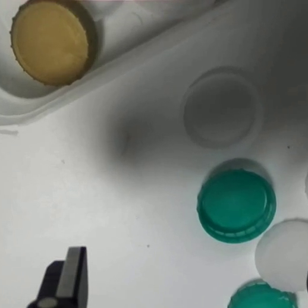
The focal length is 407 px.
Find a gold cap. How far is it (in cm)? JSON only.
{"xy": [50, 42], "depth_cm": 18.1}
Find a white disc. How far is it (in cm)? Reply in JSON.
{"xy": [287, 255], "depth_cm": 22.8}
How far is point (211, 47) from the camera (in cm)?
19.6
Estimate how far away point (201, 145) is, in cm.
21.2
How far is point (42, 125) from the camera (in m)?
0.212
